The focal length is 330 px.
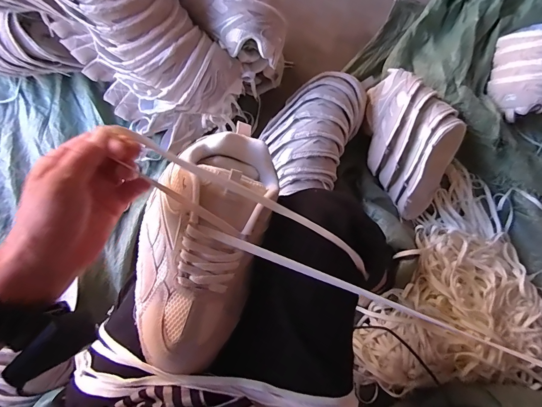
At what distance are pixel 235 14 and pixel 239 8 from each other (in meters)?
0.011

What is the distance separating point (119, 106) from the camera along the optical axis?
764 millimetres

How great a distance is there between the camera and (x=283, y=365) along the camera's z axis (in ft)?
1.077

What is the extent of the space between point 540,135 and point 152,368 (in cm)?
95.7

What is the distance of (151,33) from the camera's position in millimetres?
554

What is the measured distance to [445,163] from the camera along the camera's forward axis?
0.776 meters

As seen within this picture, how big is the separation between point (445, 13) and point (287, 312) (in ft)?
2.920

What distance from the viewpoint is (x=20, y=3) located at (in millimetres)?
637

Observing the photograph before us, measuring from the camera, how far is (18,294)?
0.235 m

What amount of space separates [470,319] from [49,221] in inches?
28.14

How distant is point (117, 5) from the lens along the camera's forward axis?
0.516 metres

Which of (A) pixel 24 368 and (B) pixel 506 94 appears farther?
(B) pixel 506 94

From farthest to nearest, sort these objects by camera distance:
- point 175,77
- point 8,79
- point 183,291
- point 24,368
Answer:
1. point 8,79
2. point 175,77
3. point 183,291
4. point 24,368

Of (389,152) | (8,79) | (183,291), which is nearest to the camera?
(183,291)

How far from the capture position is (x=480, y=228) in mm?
752

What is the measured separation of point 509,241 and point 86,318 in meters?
0.854

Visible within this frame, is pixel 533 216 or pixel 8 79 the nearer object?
pixel 533 216

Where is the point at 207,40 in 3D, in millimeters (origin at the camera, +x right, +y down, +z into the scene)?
(-118, -301, 613)

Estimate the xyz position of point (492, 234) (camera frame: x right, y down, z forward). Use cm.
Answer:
(49.6, 7.0, 74.1)

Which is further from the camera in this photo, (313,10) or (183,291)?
(313,10)

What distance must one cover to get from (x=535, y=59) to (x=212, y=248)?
82.3cm

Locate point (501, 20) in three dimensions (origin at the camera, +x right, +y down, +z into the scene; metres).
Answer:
(0.589, -0.466, 0.848)

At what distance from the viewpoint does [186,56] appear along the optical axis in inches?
23.14
